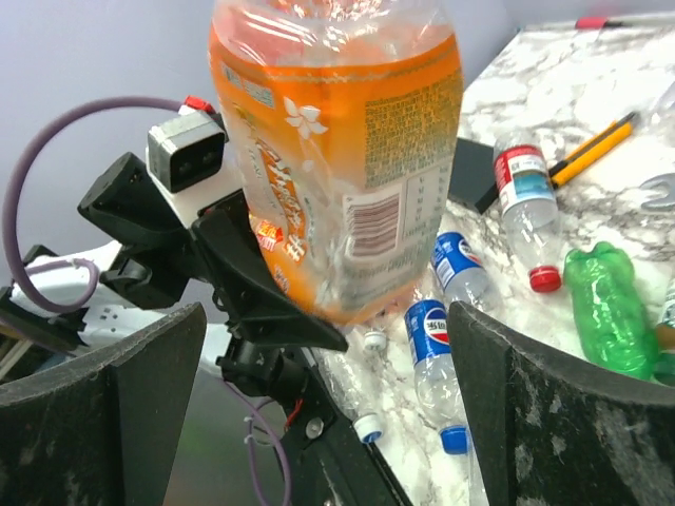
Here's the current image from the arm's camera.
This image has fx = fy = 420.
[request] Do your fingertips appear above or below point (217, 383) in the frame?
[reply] Above
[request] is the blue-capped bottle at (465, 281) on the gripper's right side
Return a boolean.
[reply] True
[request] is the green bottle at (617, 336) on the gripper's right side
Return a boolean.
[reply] True
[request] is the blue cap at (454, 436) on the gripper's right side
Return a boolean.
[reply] True
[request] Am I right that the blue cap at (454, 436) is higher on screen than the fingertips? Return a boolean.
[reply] False
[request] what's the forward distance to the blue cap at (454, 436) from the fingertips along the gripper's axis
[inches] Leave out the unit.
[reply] 1.8
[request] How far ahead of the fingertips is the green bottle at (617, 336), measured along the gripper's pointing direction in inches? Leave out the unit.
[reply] 3.8
